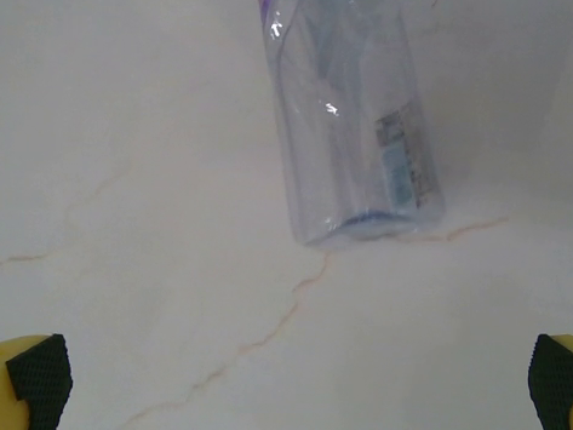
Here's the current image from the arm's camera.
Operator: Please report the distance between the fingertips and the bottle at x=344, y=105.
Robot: 13.6 centimetres
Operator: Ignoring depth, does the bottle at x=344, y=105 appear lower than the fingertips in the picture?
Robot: no
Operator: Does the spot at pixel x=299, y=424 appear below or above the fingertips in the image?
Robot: below
